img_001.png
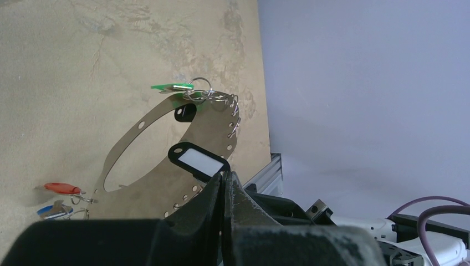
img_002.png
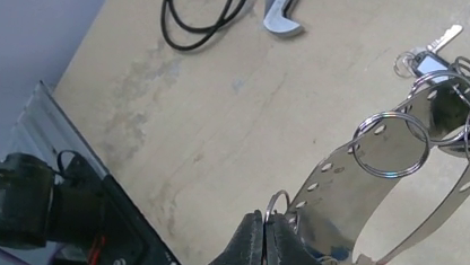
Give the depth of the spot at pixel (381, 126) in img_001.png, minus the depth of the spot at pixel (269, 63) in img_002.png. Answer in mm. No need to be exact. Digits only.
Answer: 138
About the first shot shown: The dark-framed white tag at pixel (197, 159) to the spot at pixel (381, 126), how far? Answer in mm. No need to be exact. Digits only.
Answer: 592
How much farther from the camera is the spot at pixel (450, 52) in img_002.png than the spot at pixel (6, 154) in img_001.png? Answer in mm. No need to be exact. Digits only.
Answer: 140
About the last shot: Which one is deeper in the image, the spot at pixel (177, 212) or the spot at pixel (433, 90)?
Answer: spot at pixel (177, 212)
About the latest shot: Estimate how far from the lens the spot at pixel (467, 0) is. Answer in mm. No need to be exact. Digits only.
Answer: 376
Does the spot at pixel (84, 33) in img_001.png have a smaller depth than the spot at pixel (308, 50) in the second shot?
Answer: yes
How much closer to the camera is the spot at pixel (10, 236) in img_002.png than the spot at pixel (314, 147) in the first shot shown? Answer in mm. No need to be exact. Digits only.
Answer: 254
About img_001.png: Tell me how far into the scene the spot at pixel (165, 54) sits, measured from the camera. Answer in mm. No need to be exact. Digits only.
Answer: 399
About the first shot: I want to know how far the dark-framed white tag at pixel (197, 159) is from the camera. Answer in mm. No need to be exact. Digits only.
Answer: 219
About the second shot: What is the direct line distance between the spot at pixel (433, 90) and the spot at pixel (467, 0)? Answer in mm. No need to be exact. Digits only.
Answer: 271
